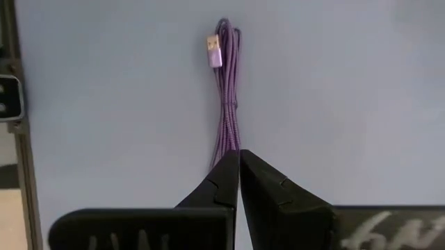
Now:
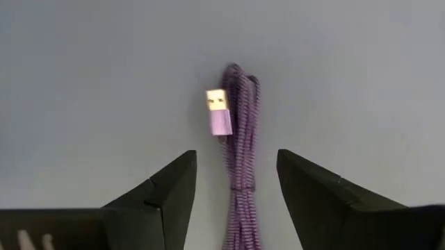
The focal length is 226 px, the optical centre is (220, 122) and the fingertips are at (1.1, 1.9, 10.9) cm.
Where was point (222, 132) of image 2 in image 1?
[215, 65]
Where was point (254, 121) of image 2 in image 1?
[237, 59]
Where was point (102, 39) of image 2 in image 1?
out of view
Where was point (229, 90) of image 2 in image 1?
[221, 37]
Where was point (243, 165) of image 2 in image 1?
[229, 89]
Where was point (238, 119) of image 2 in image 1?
[226, 57]
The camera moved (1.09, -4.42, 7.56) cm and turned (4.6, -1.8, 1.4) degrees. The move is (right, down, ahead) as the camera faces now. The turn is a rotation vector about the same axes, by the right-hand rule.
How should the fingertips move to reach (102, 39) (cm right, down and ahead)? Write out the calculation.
In image 1: out of view, so can't triangulate
Depth by eye: about 14.8 cm
Right of the camera = (x - centre x) * depth / focal length = (102 - 220) * 14.8 / 226 = -7.7 cm
Down from the camera = (y - centre y) * depth / focal length = (39 - 122) * 14.8 / 226 = -5.4 cm
From the fingertips = (right, down, depth) - fingertips = (-7.7, -5.4, 14.8) - (1.1, 1.9, 10.9) = (-8.8, -7.3, 3.9) cm
Would closing now pinch that exact spot? no
